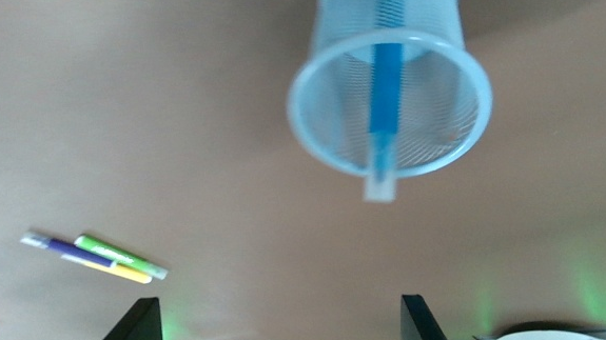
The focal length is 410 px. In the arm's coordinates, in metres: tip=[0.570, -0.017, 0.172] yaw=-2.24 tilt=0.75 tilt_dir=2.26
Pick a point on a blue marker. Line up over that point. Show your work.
Blue marker: at (388, 96)
Spot straight below the gripper: (315, 151)
Error right in the picture ≈ 0.035 m
Error up in the picture ≈ 0.022 m
Picture right, in the arm's axes = (cos(yaw), sin(yaw)) = (cos(-2.24), sin(-2.24)) = (-0.620, -0.784)
Picture up, in the arm's axes = (-sin(yaw), cos(yaw)) = (0.784, -0.620)
Move = error right × picture right + error up × picture up = 0.035 × (-0.620, -0.784) + 0.022 × (0.784, -0.620) = (-0.004, -0.041) m
Goal = tip + move = (0.570, -0.017) + (-0.004, -0.041) = (0.566, -0.058) m
Distance to move = √((-0.004)² + (-0.041)²) = 0.041 m
Already lined up (within 0.02 m)? 0.041 ≥ 0.02, so no
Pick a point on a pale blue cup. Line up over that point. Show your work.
Pale blue cup: at (433, 5)
Spot straight below the gripper: (315, 151)
Error right in the picture ≈ 0.048 m
Error up in the picture ≈ 0.071 m
Picture right, in the arm's axes = (cos(yaw), sin(yaw)) = (cos(-2.24), sin(-2.24)) = (-0.620, -0.784)
Picture up, in the arm's axes = (-sin(yaw), cos(yaw)) = (0.784, -0.620)
Move = error right × picture right + error up × picture up = 0.048 × (-0.620, -0.784) + 0.071 × (0.784, -0.620) = (0.026, -0.082) m
Goal = tip + move = (0.570, -0.017) + (0.026, -0.082) = (0.596, -0.099) m
Distance to move = √(0.026² + (-0.082)²) = 0.086 m
Already lined up (within 0.02 m)? 0.086 ≥ 0.02, so no
